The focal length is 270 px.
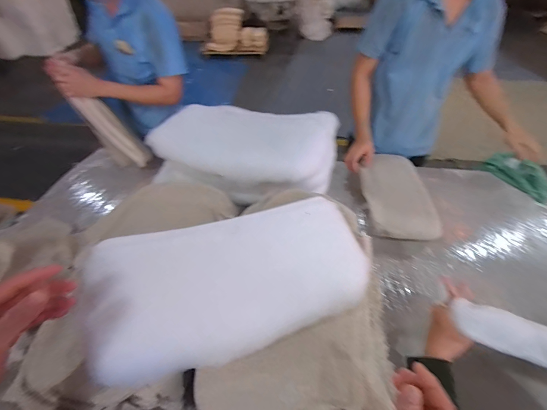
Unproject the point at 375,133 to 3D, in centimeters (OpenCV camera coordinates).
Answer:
(44.4, -31.4, 115.9)

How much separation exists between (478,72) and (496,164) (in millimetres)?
442

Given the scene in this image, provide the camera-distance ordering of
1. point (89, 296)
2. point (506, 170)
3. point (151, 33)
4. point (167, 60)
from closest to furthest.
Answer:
point (89, 296), point (151, 33), point (167, 60), point (506, 170)

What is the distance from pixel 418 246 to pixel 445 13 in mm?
780

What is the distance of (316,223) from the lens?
515 millimetres

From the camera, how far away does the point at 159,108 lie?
3.866ft

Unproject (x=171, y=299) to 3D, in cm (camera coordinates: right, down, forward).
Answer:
(-16.7, 15.4, 43.3)

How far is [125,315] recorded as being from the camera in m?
0.393

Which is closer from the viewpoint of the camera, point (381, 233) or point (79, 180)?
point (381, 233)

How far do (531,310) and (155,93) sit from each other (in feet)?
4.971

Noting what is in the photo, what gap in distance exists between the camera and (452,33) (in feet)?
2.837

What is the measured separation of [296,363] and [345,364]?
86mm

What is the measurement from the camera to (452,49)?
0.902 metres

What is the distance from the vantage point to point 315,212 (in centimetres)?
52.2

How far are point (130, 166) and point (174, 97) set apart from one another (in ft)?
1.196

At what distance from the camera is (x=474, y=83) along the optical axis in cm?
104.4

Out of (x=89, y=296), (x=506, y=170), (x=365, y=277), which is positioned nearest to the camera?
(x=89, y=296)

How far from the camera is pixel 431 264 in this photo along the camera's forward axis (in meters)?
0.828

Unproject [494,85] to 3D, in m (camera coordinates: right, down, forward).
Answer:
(0.849, -0.457, 1.017)

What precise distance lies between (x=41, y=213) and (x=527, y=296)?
1.709m

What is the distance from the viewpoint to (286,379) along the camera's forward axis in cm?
40.6

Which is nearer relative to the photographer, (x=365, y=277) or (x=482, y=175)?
(x=365, y=277)

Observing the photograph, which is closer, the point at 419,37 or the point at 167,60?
the point at 419,37
